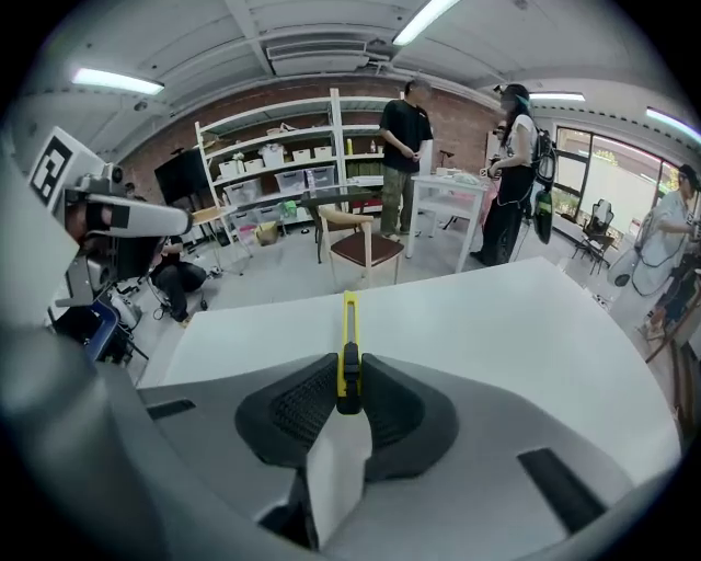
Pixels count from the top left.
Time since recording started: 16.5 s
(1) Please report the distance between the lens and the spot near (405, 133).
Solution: 1.25 m.
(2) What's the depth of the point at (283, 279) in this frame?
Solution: 1.51 m.
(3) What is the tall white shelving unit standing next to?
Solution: The shelving unit is standing next to a brick wall.
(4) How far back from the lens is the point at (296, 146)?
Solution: 2.22 m.
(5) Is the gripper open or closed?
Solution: Closed on a yellow and black object
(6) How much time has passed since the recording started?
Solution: 16.5 seconds have passed since the recording started.
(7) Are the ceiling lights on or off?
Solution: The ceiling lights are on.
